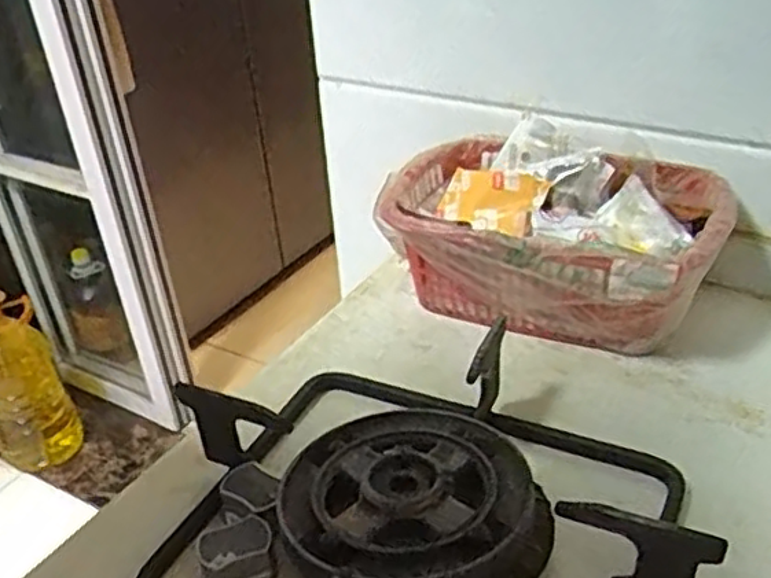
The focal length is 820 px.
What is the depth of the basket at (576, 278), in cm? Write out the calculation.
Opposite edges: (372, 211), (715, 261)
Actual span ~ 24.1 cm
Span in the image = sqrt((715 - 372)**2 + (261 - 211)**2) = 347 px
Depth = focal length * actual span / span in the image = 820 * 24.1 / 347 = 57.0 cm
